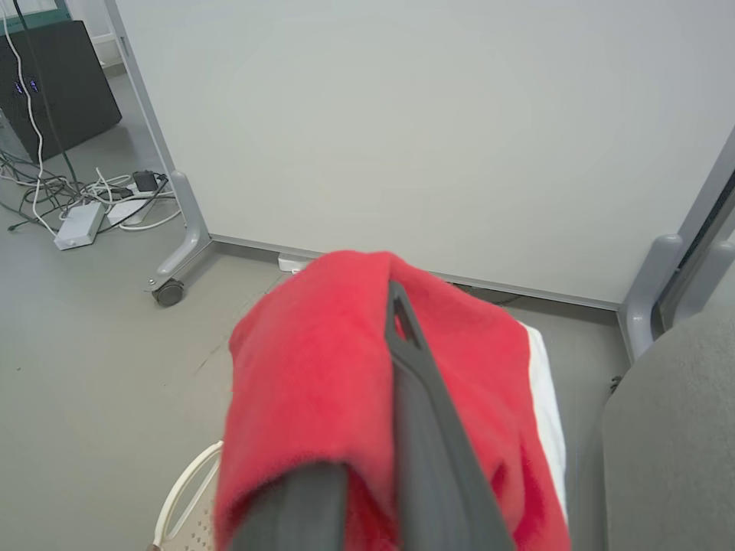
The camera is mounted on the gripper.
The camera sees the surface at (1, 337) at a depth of 816mm.
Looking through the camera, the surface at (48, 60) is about 1446mm away.
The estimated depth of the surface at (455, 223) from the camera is 692mm.
